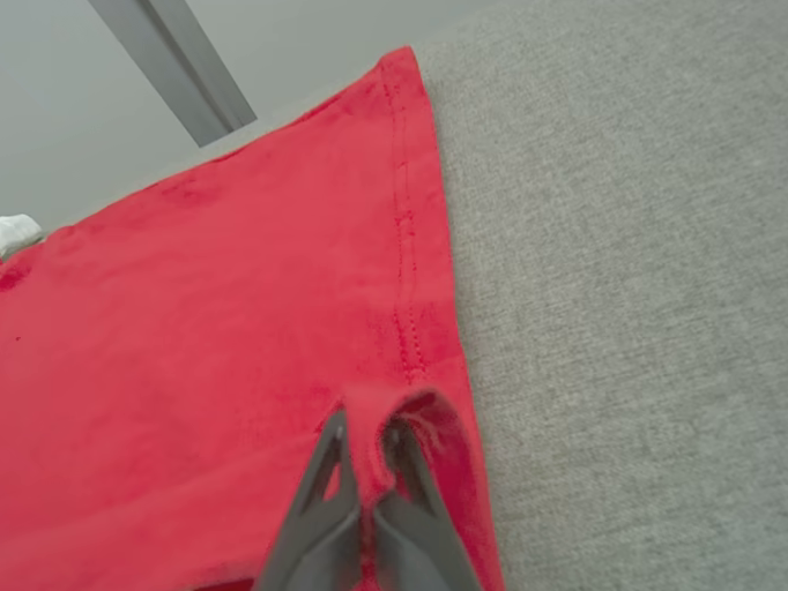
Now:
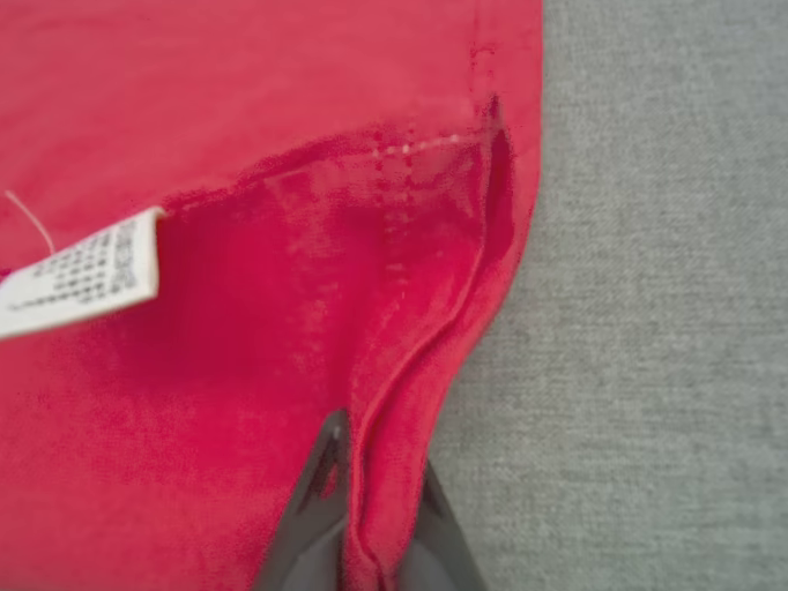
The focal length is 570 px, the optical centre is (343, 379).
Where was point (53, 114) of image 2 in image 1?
[122, 341]
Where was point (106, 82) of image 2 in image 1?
[154, 309]
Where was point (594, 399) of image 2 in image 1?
[517, 458]
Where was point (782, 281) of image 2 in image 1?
[642, 334]
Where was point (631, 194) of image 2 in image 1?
[523, 297]
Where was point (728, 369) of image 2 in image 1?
[610, 412]
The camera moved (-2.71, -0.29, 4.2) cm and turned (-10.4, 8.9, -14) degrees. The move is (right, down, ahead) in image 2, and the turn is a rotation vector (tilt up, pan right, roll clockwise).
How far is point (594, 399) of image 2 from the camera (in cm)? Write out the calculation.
In image 1: (517, 458)
Lens distortion: small
Without the rotation = (517, 458) rotated by (10.4, -8.9, 14) degrees = (412, 381)
Disparity in x = 412 − 594 = -182 px
Pixels from centre = 412 − 343 = 69 px
Depth = (focal length × move right − pixels from centre × move ahead) / disparity = (570 × (-2.71) − 69 × 4.2) / (-182) = (-1544.7 − 289.8) / (-182) = -1834.5 / (-182) = 10.1 cm
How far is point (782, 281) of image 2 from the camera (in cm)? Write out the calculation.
In image 1: (642, 334)
Lens distortion: too large to triangulate
Depth ≈ 10.5 cm
